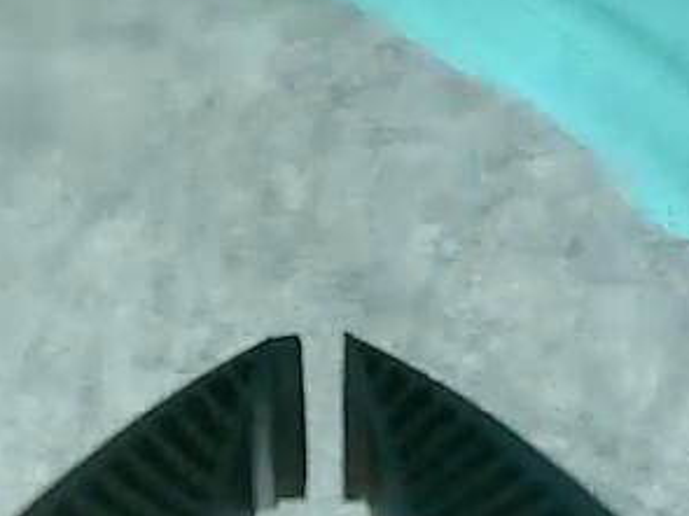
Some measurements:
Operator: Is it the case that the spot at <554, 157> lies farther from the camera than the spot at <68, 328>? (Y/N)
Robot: N
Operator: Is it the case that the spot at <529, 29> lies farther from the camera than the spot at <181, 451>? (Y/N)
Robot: Y
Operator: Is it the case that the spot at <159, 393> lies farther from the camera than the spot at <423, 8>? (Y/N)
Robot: Y
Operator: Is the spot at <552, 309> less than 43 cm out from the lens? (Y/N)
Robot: Y
